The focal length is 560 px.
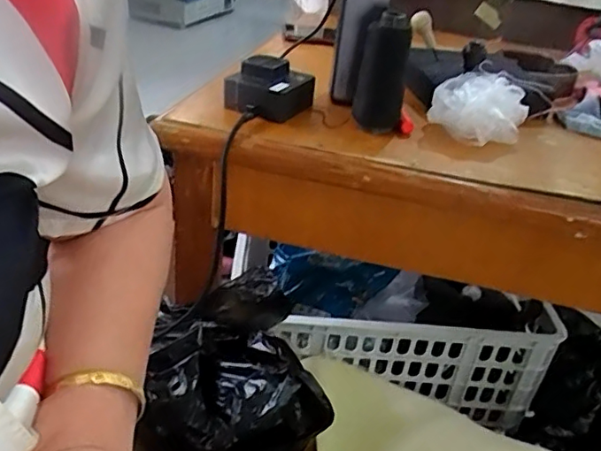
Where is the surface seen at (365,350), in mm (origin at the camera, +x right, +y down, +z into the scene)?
(95, 184, 829)

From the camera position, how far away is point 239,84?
57.7 cm

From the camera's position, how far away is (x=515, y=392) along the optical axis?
862mm

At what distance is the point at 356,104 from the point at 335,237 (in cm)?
13.7

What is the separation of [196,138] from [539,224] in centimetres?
32.5

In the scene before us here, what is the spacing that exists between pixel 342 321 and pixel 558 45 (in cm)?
65.2

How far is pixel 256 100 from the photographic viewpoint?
567 millimetres

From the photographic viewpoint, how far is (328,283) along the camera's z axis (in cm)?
86.0

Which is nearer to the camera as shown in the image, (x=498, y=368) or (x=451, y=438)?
(x=451, y=438)

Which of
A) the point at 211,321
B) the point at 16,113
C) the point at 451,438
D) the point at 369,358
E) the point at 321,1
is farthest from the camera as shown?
the point at 321,1

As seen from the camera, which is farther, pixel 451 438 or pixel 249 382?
pixel 451 438

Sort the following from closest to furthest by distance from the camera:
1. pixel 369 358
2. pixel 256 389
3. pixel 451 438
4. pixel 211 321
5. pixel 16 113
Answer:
pixel 16 113 → pixel 256 389 → pixel 211 321 → pixel 451 438 → pixel 369 358

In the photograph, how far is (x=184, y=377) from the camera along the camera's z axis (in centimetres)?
56.6

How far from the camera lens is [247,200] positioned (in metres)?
0.57

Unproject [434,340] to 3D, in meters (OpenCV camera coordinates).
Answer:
(0.193, 0.165, 0.811)

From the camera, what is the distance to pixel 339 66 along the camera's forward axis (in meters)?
0.62

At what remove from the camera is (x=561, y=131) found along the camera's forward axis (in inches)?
25.15

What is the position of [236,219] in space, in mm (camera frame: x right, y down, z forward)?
(-67, -6, 590)

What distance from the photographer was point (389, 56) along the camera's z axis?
1.757 ft

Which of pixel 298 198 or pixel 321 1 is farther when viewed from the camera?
pixel 321 1

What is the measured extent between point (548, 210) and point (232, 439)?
1.178 feet

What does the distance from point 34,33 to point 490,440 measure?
2.369 ft

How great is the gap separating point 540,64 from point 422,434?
571mm
